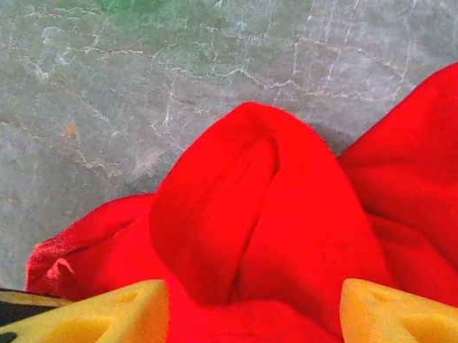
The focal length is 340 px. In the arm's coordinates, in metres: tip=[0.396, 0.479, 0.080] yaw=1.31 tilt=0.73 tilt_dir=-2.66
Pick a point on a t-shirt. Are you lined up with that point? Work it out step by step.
T-shirt: pixel (258, 222)
Spot straight below the gripper: (298, 273)
Gap right in the image ≈ -0.018 m
Gap up in the image ≈ 0.017 m
Image right, in the arm's axes = (cos(yaw), sin(yaw)) = (cos(1.31), sin(1.31)) = (0.258, 0.966)
Image up, in the arm's axes = (-sin(yaw), cos(yaw)) = (-0.966, 0.258)
Move = gap right * image right + gap up * image up = -0.018 * (0.258, 0.966) + 0.017 * (-0.966, 0.258) = (-0.021, -0.013) m
Target = tip + move = (0.396, 0.479) + (-0.021, -0.013) = (0.375, 0.466) m
Length of the move = sqrt((-0.021)^2 + (-0.013)^2) = 0.025 m
Lined up (within 0.02 m)? 0.025 >= 0.02, so no
